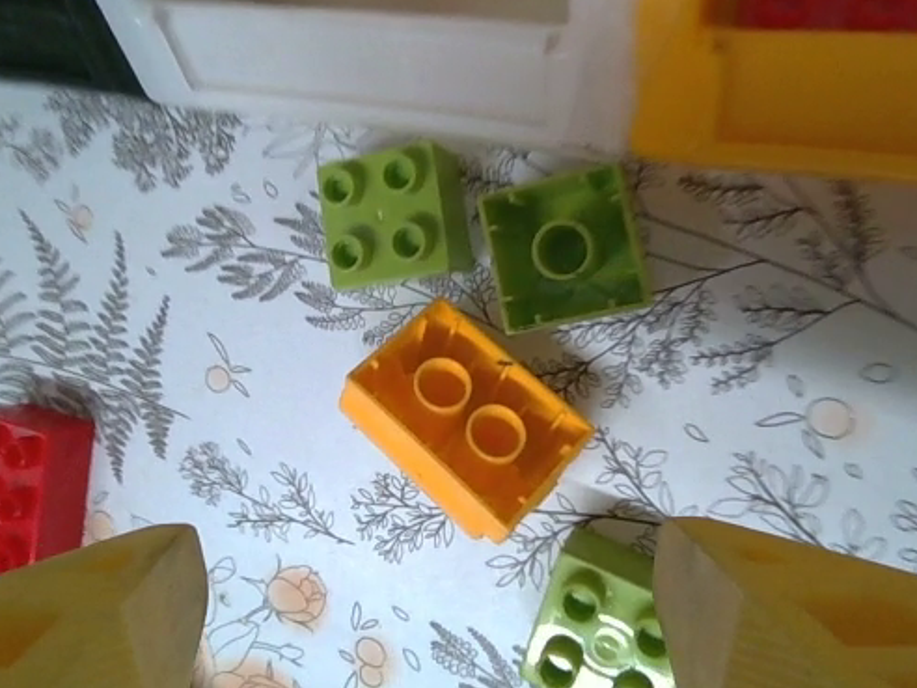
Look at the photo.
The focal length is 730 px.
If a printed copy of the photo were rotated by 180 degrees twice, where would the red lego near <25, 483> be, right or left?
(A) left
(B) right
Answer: A
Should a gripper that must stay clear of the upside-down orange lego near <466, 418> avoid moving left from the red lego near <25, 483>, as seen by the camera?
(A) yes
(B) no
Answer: B
